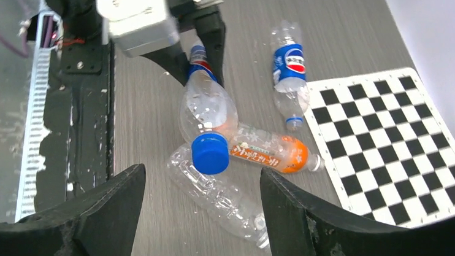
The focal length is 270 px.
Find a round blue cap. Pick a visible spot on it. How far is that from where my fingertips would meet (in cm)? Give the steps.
Where the fingertips would meet: at (200, 172), depth ≈ 14.9 cm
Round blue cap: at (210, 153), depth ≈ 20.7 cm
Forward = object depth − fingertip depth = 20.7 − 14.9 = 5.8 cm
Right of the fingertips ≈ 0.6 cm
Down from the fingertips ≈ -0.8 cm
Distance = √(forward² + right² + down²) = √(5.8² + 0.6² + (-0.8)²) = 5.9 cm
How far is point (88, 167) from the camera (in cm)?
42.8
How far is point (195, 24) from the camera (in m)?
0.215
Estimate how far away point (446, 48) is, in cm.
59.9
